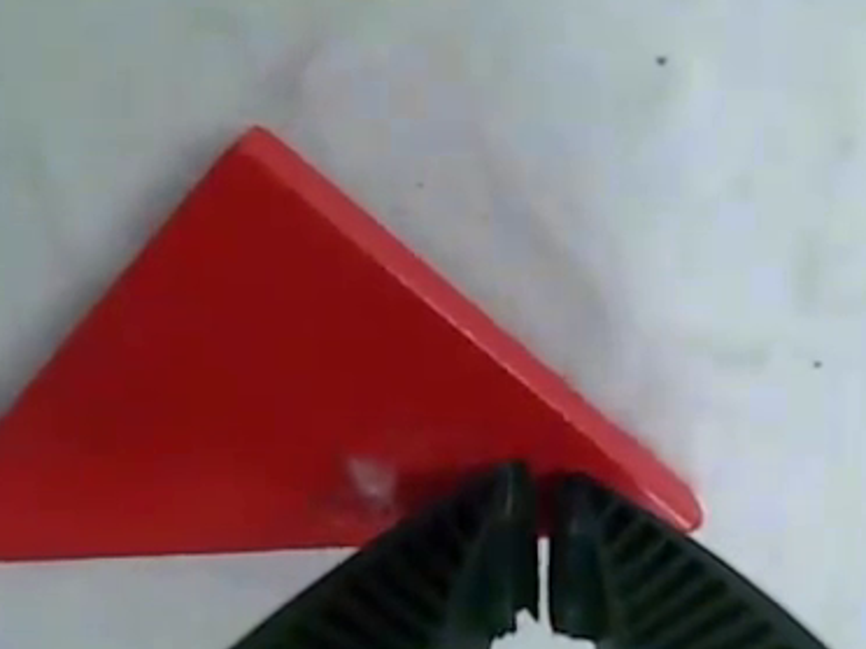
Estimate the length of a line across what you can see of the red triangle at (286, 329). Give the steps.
True size ~ 4.9 cm
Edges: (277, 141), (297, 548)
Size in pixels = sqrt((297 - 277)**2 + (548 - 141)**2) = 407 px
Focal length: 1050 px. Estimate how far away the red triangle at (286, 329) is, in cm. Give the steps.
Distance from the camera = focal length * true size / size in pixels = 1050 * 4.9 / 407 = 12.6 cm
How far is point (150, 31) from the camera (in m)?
0.11
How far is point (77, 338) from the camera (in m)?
0.12
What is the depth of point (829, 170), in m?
0.12
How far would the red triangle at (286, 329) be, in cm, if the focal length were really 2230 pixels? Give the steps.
Distance from the camera = focal length * true size / size in pixels = 2230 * 4.9 / 407 = 26.8 cm
